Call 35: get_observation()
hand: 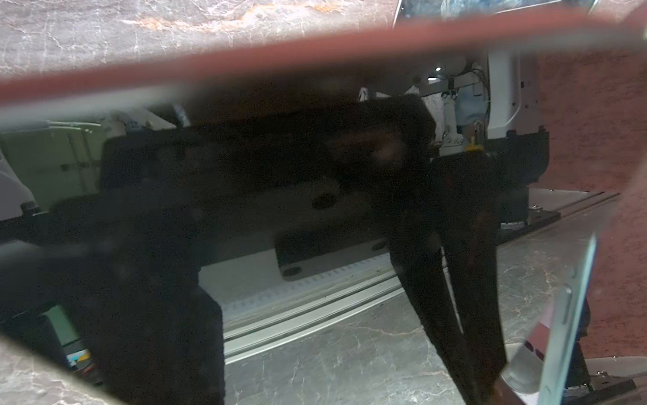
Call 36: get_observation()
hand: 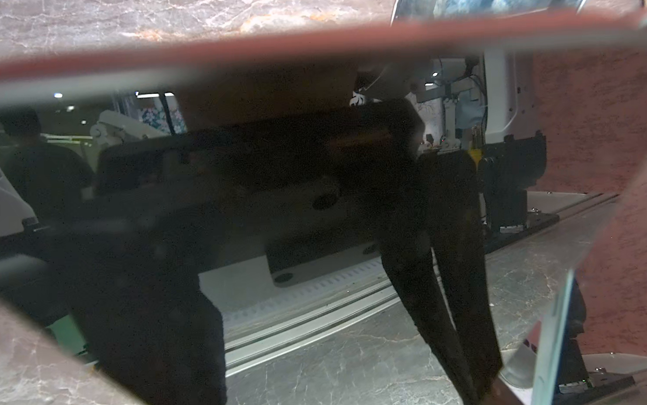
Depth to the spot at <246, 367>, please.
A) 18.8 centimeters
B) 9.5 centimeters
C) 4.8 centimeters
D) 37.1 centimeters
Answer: B
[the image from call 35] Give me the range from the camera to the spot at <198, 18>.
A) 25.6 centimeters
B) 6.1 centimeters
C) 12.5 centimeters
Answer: A
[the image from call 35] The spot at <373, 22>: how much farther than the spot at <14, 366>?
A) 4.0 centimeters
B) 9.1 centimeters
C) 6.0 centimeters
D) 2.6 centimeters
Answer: C
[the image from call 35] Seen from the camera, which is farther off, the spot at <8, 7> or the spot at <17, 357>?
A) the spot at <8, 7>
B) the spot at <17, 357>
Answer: A
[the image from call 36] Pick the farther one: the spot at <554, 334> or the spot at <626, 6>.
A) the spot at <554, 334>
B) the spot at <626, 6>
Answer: B
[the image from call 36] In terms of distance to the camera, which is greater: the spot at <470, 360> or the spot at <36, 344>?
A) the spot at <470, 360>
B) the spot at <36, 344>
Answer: B
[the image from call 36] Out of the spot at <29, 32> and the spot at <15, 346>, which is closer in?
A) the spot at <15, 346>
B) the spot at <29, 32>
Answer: A
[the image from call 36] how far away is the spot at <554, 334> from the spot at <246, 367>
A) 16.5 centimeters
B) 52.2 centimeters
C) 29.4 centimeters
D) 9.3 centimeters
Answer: D
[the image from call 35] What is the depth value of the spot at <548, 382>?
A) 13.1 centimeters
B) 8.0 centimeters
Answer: B
